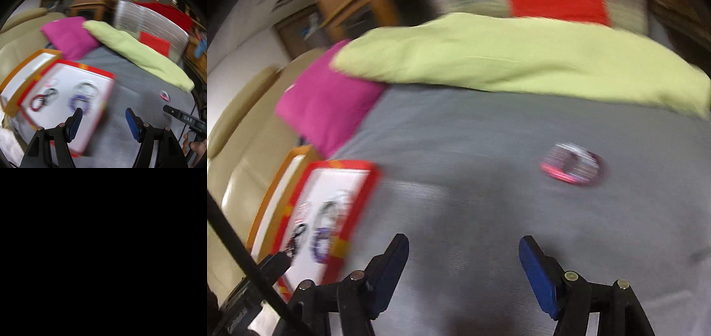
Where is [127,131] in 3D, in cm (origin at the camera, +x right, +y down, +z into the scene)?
(6.0, 10.8, 17.2)

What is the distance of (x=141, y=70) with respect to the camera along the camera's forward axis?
0.39 metres

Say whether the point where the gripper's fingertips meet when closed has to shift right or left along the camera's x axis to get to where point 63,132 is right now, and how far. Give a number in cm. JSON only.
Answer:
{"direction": "left", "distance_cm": 3.9}

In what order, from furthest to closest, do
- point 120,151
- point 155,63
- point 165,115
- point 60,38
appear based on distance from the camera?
point 155,63 > point 60,38 > point 165,115 > point 120,151

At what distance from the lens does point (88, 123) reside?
173 millimetres

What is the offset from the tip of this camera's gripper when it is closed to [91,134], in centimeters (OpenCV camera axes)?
(-2.6, 6.9, 2.7)

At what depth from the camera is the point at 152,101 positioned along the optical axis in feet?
0.83

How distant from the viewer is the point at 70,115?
0.586ft

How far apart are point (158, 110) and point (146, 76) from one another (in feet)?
0.62

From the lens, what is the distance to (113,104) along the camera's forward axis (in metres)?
0.22

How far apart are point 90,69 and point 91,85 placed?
0.223ft

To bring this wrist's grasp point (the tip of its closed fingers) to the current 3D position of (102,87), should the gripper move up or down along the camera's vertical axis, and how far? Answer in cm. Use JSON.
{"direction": "up", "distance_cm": 4.0}

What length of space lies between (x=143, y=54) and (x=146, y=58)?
0.02 metres

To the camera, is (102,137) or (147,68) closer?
(102,137)

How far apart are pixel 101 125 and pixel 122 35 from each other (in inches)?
16.92

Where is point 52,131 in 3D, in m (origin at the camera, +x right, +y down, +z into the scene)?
(-0.054, 0.046, 0.064)

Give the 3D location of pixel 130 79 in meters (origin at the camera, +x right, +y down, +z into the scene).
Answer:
(0.112, -0.040, 0.315)

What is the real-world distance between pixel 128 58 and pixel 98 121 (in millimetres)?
364

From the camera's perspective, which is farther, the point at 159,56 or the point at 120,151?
the point at 159,56

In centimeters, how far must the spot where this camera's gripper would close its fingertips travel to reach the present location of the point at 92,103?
8.6

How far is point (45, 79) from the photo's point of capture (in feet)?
0.80

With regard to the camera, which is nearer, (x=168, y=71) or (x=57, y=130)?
(x=57, y=130)

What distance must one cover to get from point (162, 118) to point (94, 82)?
0.27m

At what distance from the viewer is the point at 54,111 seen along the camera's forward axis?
17.7 centimetres

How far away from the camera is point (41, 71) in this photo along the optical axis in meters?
0.23

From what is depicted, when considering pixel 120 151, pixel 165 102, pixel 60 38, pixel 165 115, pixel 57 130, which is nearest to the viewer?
pixel 57 130

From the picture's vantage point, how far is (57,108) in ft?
0.61
